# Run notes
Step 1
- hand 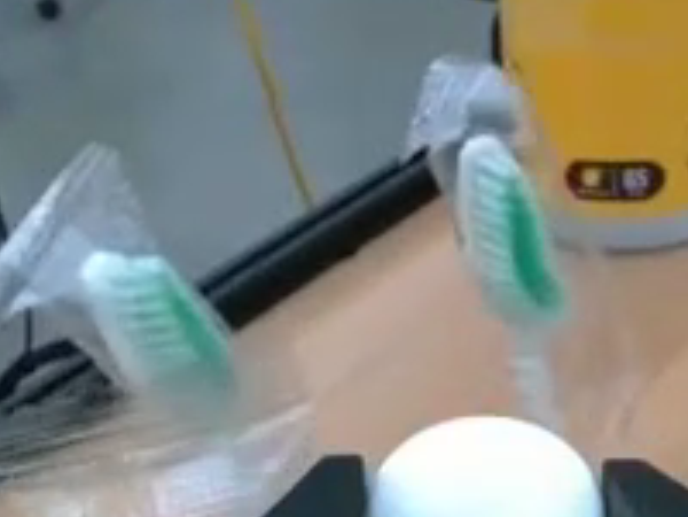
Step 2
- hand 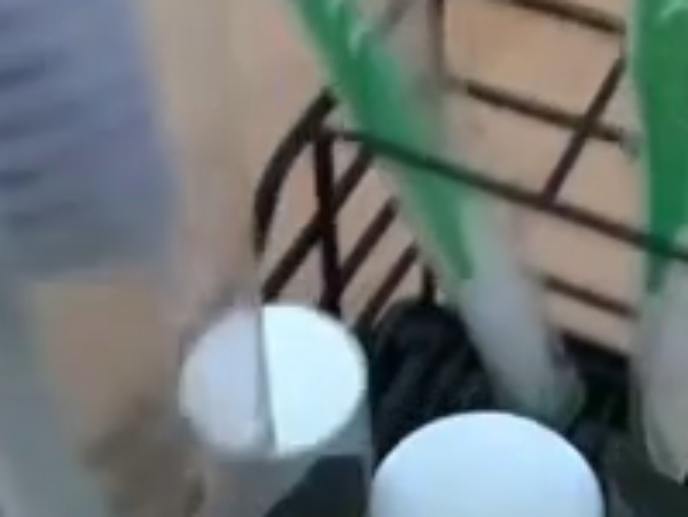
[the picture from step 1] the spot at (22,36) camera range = 3.36 meters
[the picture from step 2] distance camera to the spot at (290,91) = 0.31 meters
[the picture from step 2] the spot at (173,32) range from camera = 0.32 meters
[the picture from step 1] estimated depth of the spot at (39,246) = 0.16 meters
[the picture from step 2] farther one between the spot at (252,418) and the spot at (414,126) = The spot at (414,126)
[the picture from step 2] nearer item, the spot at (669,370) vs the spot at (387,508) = The spot at (387,508)
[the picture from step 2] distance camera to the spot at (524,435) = 0.10 meters
